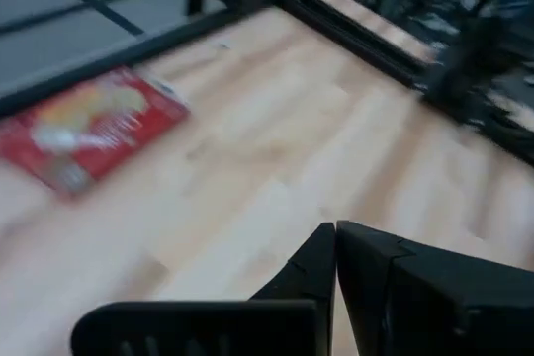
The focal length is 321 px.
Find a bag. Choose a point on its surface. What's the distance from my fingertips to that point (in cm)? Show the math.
Where the fingertips would meet: pixel (334, 237), depth ≈ 11.0 cm
Bag: pixel (84, 125), depth ≈ 33.5 cm
Ahead = object depth - fingertip depth = 33.5 - 11.0 = 22.5 cm
Right of the fingertips ≈ -24.3 cm
Down from the fingertips ≈ -7.8 cm
Distance = √(ahead² + right² + down²) = √(22.5² + (-24.3)² + (-7.8)²) = 34.0 cm
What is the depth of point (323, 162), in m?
0.43
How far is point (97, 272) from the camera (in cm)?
27.3
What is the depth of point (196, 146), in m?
0.38
